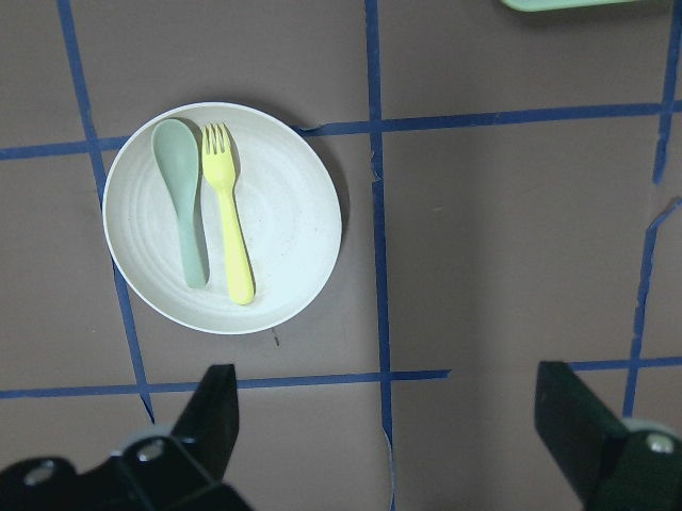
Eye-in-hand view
**how wide the plate @ 289,213 is, in millimeters? Answer in JSON.**
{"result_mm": 197}

